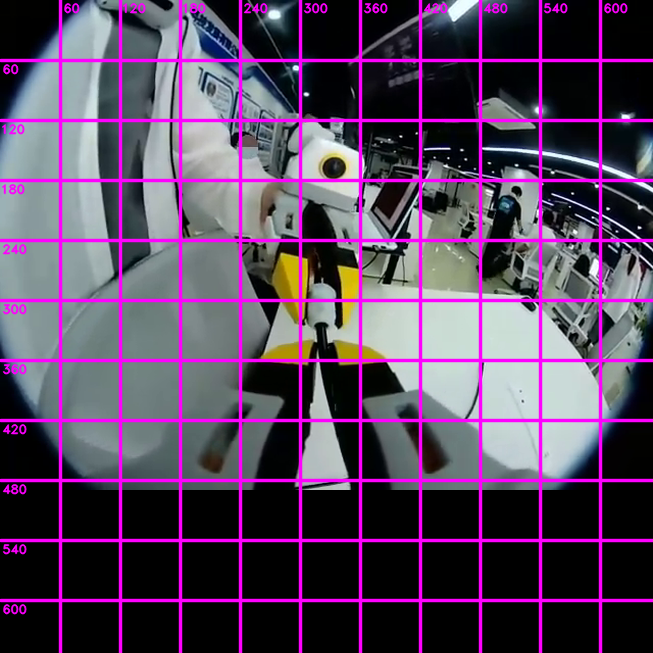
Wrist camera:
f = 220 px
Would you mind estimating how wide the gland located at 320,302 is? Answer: 0.017 meters.
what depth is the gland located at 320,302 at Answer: 0.133 meters.
